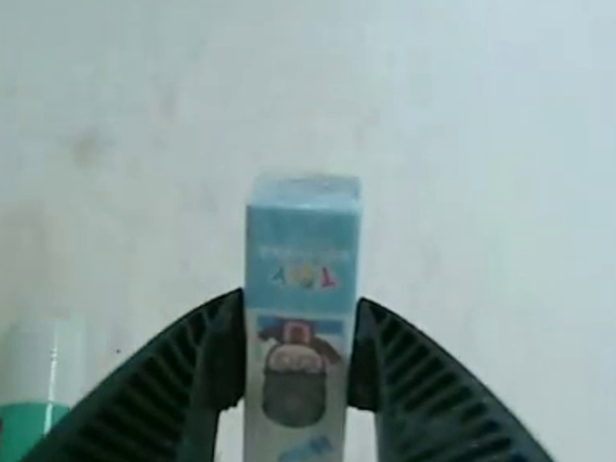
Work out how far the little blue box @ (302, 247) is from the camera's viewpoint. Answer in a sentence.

Its depth is about 0.123 m.

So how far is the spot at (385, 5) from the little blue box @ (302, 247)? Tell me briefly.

~0.280 m

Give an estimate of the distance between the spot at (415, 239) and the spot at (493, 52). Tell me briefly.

0.149 m or so.

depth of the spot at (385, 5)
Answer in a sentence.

I'd say 0.373 m.

